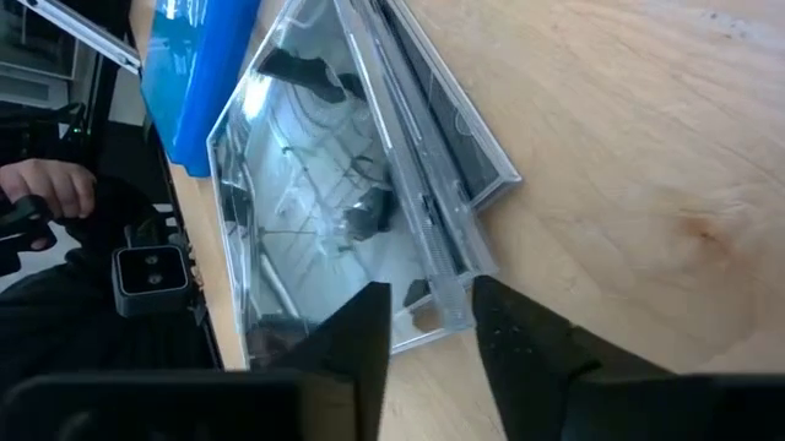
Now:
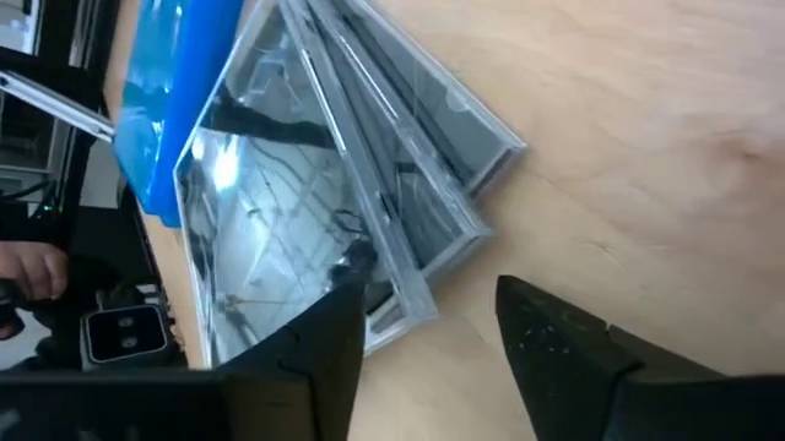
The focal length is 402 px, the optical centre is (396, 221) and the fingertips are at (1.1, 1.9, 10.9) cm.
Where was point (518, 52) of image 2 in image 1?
[527, 85]
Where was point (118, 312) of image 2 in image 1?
[145, 250]
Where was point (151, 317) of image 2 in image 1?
[174, 258]
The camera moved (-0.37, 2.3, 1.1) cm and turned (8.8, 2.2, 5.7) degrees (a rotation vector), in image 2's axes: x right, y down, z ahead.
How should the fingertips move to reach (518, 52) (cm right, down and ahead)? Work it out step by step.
Same point in image 1: (527, 85)
Lens distortion: small
Without the rotation = (527, 85) rotated by (-8.8, -2.2, -5.7) degrees = (495, 141)
Shift in y = 141 - 52 = 89 px
Pixels from centre = 141 - 221 = -80 px
Depth = (focal length * move down - pixels from centre * move ahead) / shift = (402 * 2.3 - (-80) * 1.1) / 89 = (924.6 - (-88)) / 89 = 1012.6 / 89 = 11.4 cm
Right of the camera = (x - centre x) * depth / focal length = (518 - 396) * 11.4 / 402 = 3.5 cm
Down from the camera = (y - centre y) * depth / focal length = (52 - 221) * 11.4 / 402 = -4.8 cm
From the fingertips = (right, down, depth) - fingertips = (3.5, -4.8, 11.4) - (1.1, 1.9, 10.9) = (2.4, -6.7, 0.5) cm
Between the fingers? no
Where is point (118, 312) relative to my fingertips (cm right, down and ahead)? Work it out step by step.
Same point in image 1: (145, 250)
Lens distortion: small
Without the rotation = (145, 250) rotated by (-8.8, -2.2, -5.7) degrees = (123, 342)
Shift in y = 342 - 312 = 30 px
Pixels from centre = 342 - 221 = 121 px
Depth = (focal length * move down - pixels from centre * move ahead) / shift = (402 * 2.3 - 121 * 1.1) / 30 = (924.6 - 133.1) / 30 = 791.5 / 30 = 26.4 cm
Right of the camera ≈ -18.5 cm
Down from the camera ≈ 6.1 cm
From the fingertips = (right, down, depth) - fingertips = (-18.5, 6.1, 26.4) - (1.1, 1.9, 10.9) = (-19.6, 4.2, 15.5) cm
Between the fingers? no
